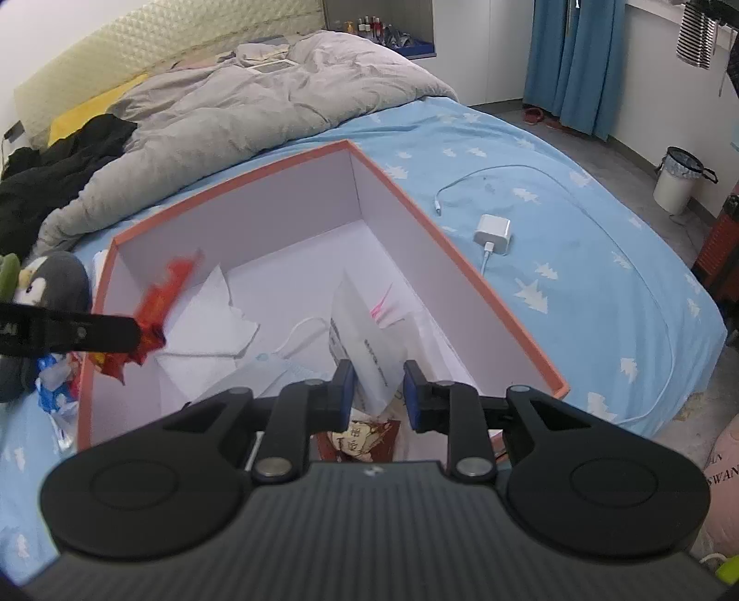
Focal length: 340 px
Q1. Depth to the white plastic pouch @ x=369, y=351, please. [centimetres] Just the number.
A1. 14.1

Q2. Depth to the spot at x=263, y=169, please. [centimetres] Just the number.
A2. 35.2

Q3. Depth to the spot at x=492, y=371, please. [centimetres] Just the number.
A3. 23.5

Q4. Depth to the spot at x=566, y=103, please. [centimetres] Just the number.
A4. 157.0

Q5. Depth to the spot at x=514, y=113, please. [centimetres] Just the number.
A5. 185.7

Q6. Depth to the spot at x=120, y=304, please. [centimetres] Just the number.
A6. 28.6

